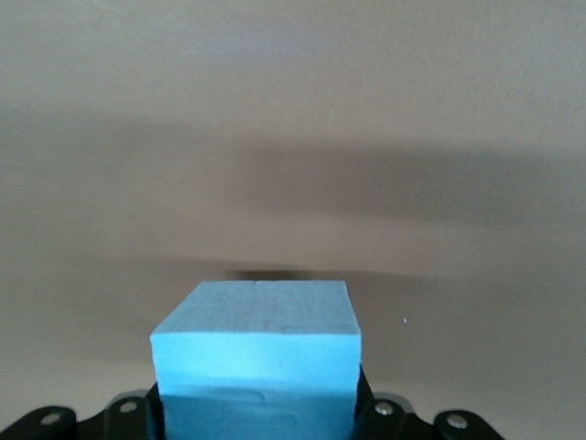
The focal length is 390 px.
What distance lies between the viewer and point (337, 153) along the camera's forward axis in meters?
0.18

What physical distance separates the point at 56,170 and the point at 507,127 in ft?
0.67

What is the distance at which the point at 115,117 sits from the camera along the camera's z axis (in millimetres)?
174

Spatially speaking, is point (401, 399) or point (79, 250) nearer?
point (401, 399)

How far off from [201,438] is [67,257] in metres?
0.12

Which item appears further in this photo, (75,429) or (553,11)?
(553,11)

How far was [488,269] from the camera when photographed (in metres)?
0.19

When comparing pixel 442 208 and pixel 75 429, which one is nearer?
pixel 75 429

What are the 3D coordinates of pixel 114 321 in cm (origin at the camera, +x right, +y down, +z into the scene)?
(-9.4, 5.4, 20.6)

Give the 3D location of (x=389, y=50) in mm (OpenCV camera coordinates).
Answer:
(40, -70, 163)

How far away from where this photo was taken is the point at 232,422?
12.9 cm

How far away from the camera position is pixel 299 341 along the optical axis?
0.12 m

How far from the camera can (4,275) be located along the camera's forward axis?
0.20 m

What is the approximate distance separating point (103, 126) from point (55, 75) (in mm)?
28

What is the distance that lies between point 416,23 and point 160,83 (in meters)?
0.11

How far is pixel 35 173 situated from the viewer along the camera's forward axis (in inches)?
7.19

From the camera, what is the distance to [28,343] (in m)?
0.21

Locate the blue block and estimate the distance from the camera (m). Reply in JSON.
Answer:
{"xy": [259, 373], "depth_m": 0.125}
